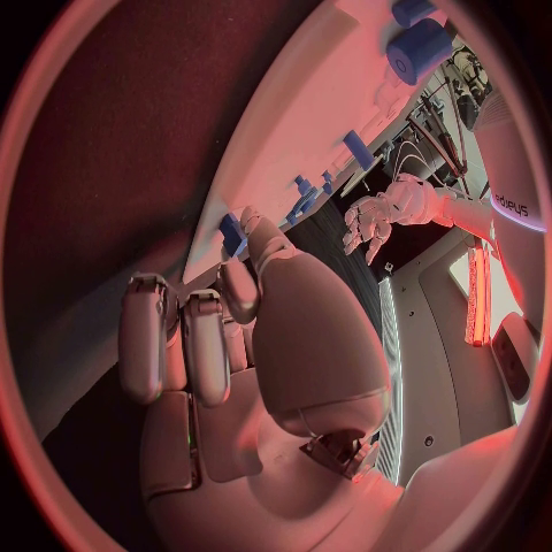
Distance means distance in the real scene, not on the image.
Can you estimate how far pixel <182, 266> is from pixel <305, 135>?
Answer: roughly 14.8 centimetres
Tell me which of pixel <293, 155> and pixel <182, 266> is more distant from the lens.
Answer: pixel <182, 266>
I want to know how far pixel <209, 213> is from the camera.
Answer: roughly 10.8 centimetres
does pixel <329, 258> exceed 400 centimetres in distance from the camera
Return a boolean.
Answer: false
